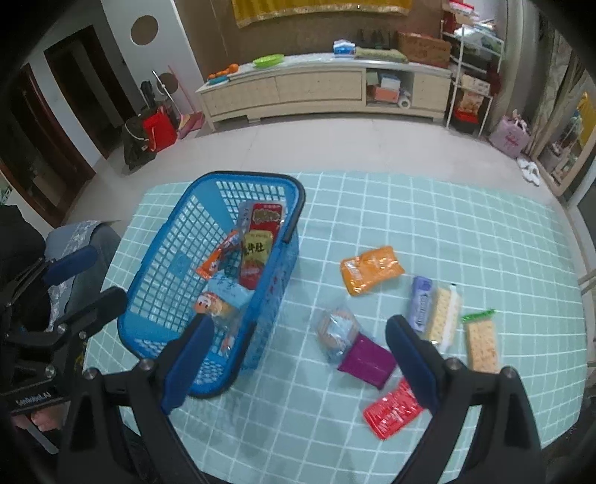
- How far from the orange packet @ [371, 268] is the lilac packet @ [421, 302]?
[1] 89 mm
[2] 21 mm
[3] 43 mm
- [1]
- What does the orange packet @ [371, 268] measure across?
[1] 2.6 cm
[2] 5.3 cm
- [2]
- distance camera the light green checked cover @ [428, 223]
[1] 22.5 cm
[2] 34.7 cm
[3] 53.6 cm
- [2]
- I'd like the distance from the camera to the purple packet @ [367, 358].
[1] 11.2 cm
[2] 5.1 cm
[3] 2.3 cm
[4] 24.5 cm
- [4]
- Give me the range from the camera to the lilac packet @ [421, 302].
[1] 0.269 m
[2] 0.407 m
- [1]
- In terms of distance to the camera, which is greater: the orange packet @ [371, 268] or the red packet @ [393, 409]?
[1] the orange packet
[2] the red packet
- [1]
